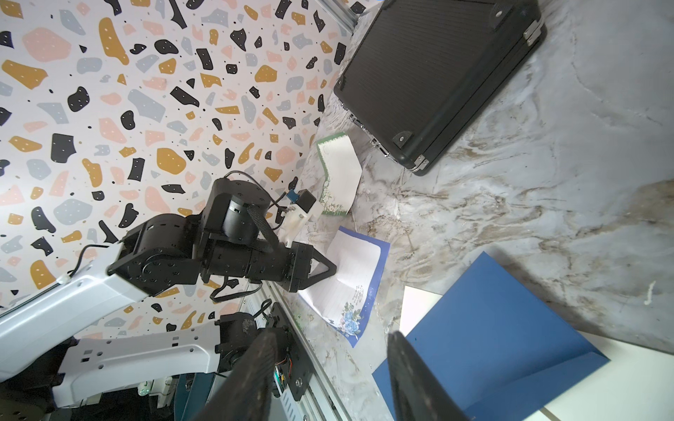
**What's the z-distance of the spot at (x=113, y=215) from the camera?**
approximately 0.564 m

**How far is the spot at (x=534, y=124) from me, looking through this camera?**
approximately 0.263 m

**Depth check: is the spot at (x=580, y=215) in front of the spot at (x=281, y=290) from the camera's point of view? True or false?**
true

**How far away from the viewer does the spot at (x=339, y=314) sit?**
approximately 0.419 m

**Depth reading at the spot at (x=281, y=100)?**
approximately 0.678 m

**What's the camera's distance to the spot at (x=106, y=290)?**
approximately 0.263 m

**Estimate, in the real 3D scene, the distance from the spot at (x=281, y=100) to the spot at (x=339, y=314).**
approximately 0.555 m

